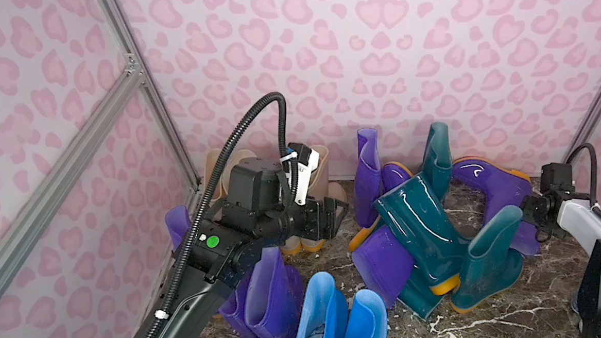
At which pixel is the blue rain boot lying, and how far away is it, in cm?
(367, 322), 66.6 cm
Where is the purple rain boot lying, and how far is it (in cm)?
(373, 181), 90.7 cm
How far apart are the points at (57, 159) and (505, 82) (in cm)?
103.3
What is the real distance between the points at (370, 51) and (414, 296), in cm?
61.7
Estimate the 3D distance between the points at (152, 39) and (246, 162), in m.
0.641
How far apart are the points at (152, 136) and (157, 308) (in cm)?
77.2
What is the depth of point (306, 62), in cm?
98.1
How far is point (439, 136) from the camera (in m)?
0.986
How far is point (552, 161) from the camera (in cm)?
123.4
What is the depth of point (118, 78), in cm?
89.8
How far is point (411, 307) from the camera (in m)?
0.946
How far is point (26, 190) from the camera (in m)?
0.666
